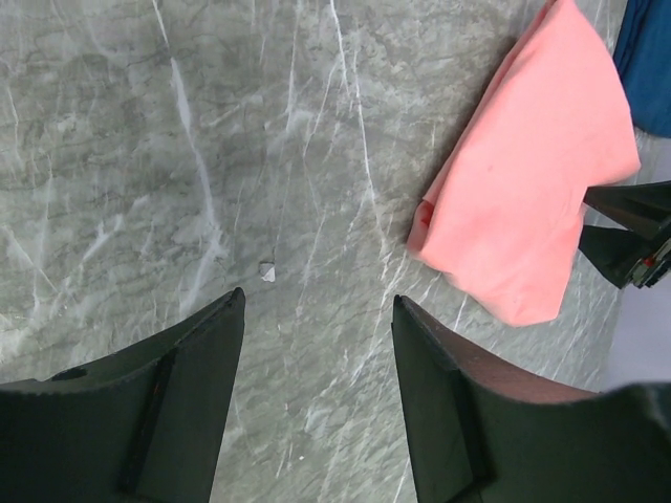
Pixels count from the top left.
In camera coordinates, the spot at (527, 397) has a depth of 6.0 centimetres.
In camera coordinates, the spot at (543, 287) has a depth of 39.4 centimetres.
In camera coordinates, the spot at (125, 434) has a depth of 6.7 centimetres.
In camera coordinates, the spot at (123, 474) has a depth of 6.9 centimetres.
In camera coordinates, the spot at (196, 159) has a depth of 21.0 centimetres.
